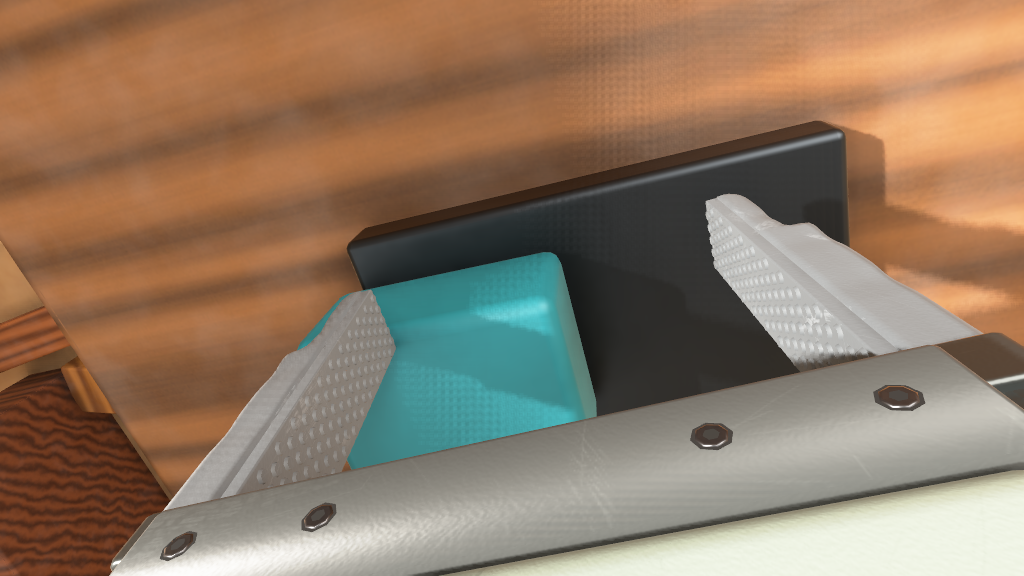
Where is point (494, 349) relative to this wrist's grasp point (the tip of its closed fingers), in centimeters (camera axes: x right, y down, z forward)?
(-1.5, 2.4, 0.8)

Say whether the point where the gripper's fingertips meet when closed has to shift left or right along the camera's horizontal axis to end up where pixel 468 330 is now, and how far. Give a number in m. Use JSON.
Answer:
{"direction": "left", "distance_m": 0.024}

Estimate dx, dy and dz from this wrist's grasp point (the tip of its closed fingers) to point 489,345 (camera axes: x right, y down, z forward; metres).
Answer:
(-0.017, 0.023, 0.007)

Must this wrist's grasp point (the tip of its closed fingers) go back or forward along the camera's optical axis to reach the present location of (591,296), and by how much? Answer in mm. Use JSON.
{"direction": "forward", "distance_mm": 50}

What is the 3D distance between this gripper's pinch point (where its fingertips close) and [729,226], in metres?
0.061

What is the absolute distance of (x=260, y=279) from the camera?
280 millimetres

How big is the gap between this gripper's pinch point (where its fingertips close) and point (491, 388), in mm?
45

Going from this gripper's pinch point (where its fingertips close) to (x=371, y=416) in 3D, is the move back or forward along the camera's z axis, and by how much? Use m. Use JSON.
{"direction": "forward", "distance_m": 0.027}

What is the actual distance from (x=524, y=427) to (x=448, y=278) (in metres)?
0.066

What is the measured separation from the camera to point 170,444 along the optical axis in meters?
0.338

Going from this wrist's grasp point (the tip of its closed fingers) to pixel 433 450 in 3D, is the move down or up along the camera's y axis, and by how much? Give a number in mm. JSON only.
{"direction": "down", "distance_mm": 66}

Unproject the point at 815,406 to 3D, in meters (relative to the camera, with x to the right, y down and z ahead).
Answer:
(0.035, 0.014, 0.065)

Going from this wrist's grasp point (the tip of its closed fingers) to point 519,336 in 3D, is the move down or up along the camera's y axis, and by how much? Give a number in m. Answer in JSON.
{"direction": "down", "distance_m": 0.019}

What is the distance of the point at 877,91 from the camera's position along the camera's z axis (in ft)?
0.698

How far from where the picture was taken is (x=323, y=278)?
276mm

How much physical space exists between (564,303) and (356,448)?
10.0cm

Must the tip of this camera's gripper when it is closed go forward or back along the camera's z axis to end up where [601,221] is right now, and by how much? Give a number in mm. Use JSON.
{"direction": "forward", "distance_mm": 36}

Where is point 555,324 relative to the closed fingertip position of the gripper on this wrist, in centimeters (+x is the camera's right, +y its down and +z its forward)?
(0.5, 1.5, 0.4)

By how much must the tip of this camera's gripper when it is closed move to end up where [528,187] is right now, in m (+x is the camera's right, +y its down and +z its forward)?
(-0.002, -0.041, 0.059)

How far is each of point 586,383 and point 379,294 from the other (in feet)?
0.303
